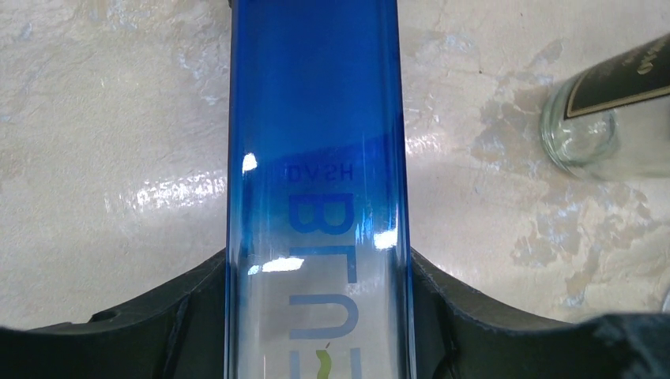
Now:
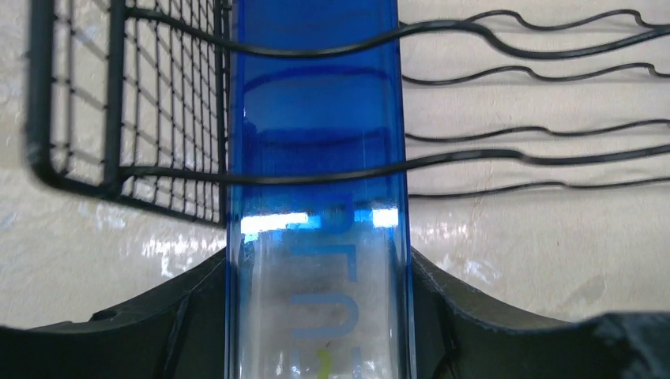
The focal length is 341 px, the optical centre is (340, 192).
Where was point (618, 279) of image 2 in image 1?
[571, 42]
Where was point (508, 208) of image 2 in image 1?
out of view
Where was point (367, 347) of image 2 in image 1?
moved
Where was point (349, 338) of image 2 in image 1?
moved
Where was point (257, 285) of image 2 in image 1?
moved
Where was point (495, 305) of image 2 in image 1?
on the gripper
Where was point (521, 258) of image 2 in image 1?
[490, 30]
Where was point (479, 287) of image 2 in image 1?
[457, 56]
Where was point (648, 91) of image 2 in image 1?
out of view
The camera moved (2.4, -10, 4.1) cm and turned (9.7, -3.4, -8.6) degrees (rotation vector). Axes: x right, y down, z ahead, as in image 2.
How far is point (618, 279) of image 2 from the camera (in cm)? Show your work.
Match in image 1: (571, 42)
Lens distortion: small
With the camera's turn undone = (571, 42) rotated by (-9.7, 3.4, 8.6) degrees = (605, 138)
Shift in y = 138 - 279 = -141 px
Pixels from centre = 138 - 192 = -54 px
Depth = (focal length * move down - pixels from centre * move ahead) / shift = (341 * (-10) - (-54) * 4.1) / (-141) = (-3410 - (-221.4)) / (-141) = -3188.6 / (-141) = 22.6 cm
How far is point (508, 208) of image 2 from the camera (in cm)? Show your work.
Match in image 1: out of view, so can't triangulate
Depth ≈ 22.0 cm
